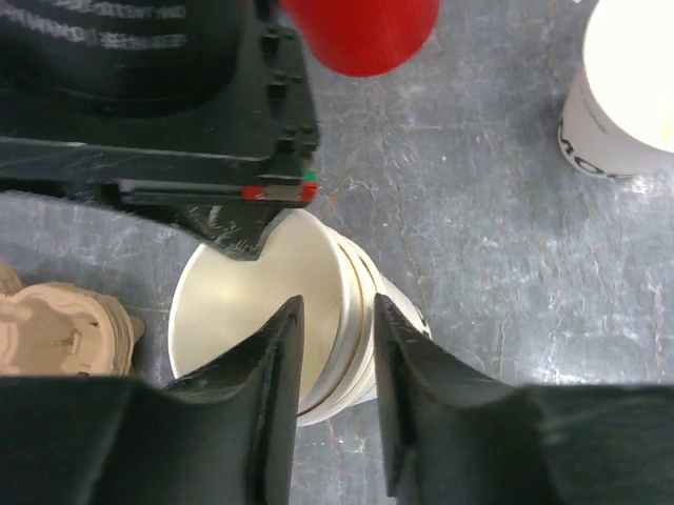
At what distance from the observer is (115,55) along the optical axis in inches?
3.02

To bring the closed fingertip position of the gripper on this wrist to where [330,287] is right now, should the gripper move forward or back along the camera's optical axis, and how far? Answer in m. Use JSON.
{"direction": "forward", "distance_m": 0.054}

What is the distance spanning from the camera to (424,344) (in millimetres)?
99

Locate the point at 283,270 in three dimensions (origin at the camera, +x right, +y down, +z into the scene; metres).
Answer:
(-0.029, 0.008, 0.201)

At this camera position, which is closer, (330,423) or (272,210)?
(272,210)

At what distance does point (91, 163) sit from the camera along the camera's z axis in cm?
8.7

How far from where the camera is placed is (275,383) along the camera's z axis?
99mm

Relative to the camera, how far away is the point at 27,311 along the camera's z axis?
320mm

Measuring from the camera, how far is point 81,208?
0.377 meters

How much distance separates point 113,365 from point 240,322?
149 millimetres

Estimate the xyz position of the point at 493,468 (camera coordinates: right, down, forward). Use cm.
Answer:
(1.7, 2.4, 4.5)

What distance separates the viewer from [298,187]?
10.9 centimetres

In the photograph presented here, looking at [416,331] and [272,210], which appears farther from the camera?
[272,210]

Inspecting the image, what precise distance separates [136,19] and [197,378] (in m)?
0.067

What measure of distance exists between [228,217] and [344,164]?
16.9cm

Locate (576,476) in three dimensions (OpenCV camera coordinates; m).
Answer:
(0.017, 0.016, 0.030)

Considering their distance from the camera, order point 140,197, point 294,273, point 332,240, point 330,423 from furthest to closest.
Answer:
point 330,423
point 294,273
point 332,240
point 140,197

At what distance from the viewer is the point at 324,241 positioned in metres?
0.167

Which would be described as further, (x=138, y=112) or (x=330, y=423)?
(x=330, y=423)

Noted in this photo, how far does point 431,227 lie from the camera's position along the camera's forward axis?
294 millimetres

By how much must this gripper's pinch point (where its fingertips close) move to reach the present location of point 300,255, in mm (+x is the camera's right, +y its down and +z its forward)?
(-18, -18, 41)

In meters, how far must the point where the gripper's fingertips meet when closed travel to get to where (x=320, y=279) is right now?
0.053

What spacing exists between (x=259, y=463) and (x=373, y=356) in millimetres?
91

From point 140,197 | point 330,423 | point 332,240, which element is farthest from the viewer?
point 330,423

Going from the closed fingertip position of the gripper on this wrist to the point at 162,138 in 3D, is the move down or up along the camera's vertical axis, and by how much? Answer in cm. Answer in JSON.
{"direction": "up", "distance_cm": 4.4}

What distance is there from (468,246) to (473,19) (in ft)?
0.534

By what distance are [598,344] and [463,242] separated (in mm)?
107
